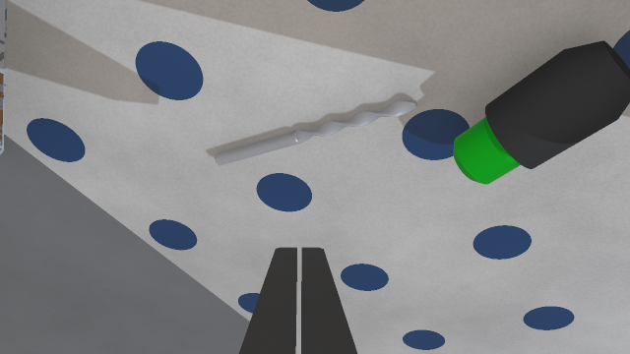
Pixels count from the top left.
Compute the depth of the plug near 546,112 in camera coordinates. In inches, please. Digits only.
4
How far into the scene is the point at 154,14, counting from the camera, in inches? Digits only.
5
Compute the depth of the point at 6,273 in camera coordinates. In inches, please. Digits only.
9
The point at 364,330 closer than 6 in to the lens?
No
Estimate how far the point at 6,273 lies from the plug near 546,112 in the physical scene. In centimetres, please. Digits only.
24
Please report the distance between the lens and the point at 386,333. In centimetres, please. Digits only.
22
